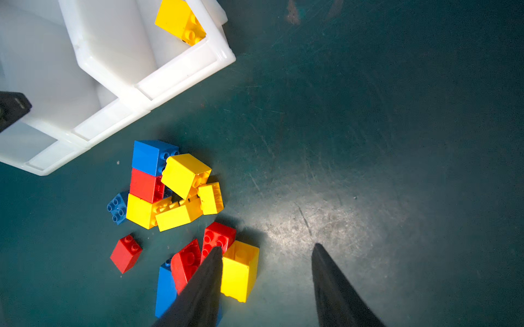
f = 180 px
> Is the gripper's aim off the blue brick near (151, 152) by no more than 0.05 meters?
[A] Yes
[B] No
B
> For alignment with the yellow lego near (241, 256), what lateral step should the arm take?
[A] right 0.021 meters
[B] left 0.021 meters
B
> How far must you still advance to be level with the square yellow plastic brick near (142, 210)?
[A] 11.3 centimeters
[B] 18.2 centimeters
A
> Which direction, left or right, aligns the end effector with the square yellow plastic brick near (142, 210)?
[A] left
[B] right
A
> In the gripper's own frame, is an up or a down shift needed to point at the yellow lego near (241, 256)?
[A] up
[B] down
B
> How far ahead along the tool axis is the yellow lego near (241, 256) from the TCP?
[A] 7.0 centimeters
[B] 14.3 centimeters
A
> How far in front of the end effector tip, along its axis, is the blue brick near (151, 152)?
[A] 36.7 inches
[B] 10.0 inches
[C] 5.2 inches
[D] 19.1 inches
C
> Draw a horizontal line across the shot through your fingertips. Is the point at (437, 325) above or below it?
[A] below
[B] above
A
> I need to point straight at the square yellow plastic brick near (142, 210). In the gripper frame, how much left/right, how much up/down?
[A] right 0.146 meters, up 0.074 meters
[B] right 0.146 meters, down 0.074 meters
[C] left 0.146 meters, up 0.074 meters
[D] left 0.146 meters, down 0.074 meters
D
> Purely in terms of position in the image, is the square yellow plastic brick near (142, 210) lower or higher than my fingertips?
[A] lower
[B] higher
B
